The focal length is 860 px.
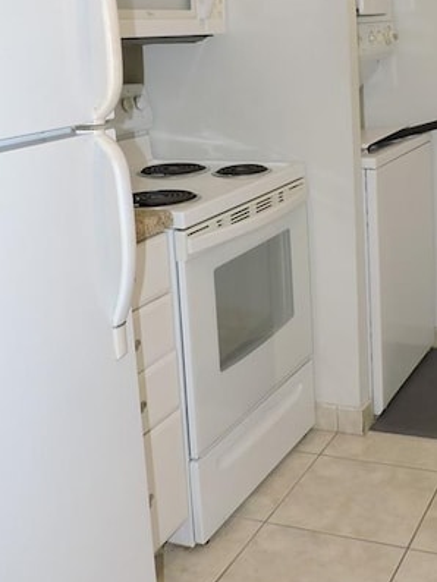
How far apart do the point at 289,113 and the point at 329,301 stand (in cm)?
65

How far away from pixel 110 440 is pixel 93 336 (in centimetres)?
22

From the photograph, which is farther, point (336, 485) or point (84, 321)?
point (336, 485)

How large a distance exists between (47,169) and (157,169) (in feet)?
4.69

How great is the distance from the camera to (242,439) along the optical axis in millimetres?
2616

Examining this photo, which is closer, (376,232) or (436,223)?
(376,232)

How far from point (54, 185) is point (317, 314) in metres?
1.65

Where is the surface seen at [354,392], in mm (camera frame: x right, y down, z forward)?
(467, 343, 3005)

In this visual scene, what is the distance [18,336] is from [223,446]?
1.16m

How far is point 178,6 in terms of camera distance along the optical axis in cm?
262

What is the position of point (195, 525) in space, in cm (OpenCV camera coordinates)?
(-5, 62, 245)

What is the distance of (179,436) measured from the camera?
235cm

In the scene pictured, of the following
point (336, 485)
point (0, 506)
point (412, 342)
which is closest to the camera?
point (0, 506)

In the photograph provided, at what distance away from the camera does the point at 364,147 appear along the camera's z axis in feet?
9.57

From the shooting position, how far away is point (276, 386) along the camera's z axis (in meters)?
2.78

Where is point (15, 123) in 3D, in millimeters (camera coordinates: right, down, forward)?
(-326, -270, 1403)

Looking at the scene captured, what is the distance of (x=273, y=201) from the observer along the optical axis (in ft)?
8.69

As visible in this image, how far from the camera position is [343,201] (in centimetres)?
282

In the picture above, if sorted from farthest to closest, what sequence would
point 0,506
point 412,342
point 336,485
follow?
point 412,342 > point 336,485 > point 0,506

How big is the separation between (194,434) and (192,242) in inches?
20.3

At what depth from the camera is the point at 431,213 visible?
348cm

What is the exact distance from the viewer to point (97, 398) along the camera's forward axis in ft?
5.48
